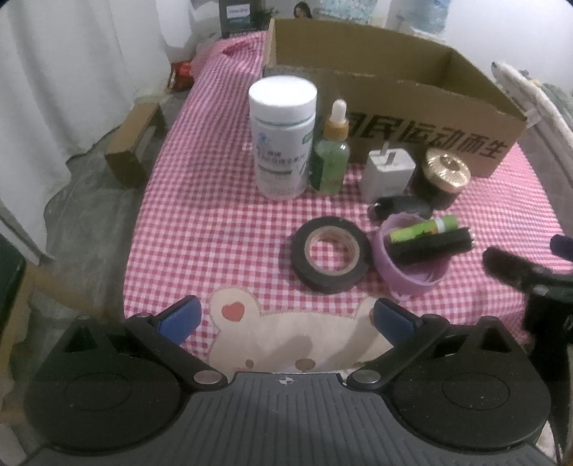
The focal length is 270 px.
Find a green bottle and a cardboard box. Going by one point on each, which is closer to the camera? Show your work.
Green bottle: at (329, 159), depth ≈ 22.5 cm
Cardboard box: at (408, 89), depth ≈ 19.8 cm
Compare the depths: 19.8 < 22.5
Closer: cardboard box
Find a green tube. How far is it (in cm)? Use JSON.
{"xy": [446, 224], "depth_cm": 20.6}
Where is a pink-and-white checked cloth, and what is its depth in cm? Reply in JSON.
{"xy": [207, 232], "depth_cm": 24.0}
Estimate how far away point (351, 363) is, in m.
0.18
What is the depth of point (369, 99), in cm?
21.1
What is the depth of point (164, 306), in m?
0.20
